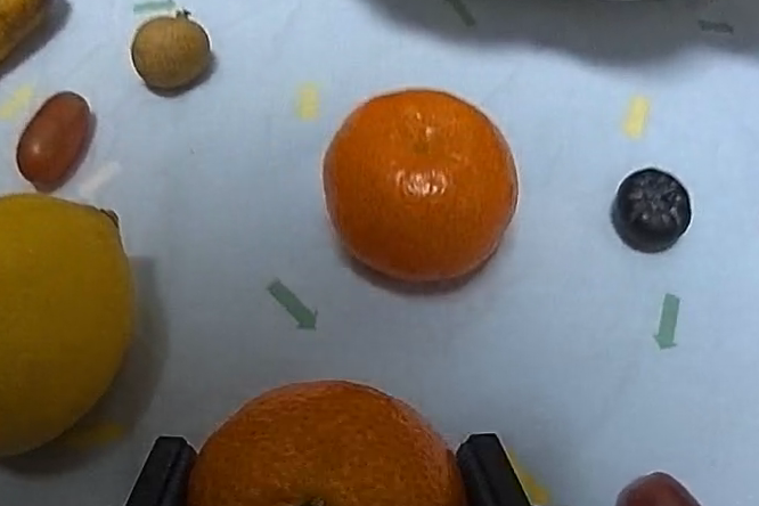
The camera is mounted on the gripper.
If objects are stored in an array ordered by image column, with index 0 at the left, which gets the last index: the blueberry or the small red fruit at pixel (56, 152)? The blueberry.
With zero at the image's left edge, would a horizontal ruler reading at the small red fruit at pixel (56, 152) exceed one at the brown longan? No.
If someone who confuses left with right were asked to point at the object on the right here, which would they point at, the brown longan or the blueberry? The brown longan.
